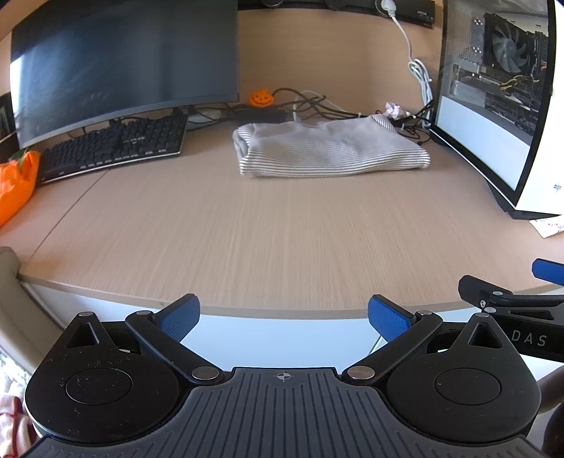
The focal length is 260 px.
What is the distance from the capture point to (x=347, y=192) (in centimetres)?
35.2

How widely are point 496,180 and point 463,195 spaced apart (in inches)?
3.32

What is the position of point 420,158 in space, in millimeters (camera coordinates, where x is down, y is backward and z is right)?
(-129, -393, 234)

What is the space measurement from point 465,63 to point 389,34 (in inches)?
7.96

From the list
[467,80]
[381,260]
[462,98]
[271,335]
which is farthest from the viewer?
[462,98]

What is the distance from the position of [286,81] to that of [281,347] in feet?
1.95

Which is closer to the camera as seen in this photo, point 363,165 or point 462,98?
point 363,165

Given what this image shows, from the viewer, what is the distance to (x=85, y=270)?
0.24 m

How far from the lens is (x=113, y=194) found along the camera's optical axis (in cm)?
36.3

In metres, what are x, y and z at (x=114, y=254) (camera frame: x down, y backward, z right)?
(0.024, -0.260, -0.195)

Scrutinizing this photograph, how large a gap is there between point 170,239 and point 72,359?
24.0 centimetres

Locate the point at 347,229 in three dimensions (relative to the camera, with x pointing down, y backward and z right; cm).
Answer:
(-0.5, -29.5, 7.3)

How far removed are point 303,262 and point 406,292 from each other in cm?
10.5

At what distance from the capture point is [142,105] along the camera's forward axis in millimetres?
441

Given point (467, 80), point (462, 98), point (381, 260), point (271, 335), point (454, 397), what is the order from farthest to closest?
point (462, 98) → point (467, 80) → point (381, 260) → point (271, 335) → point (454, 397)

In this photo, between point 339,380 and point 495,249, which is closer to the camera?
point 339,380

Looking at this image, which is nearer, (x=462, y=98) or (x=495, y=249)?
(x=495, y=249)

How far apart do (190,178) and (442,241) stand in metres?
0.37

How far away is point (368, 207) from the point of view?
12.81 inches

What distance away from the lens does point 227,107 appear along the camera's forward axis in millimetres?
611

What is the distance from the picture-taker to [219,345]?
24.8 cm

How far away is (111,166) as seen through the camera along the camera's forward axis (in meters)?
0.44

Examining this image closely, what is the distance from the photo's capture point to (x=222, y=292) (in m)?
0.23
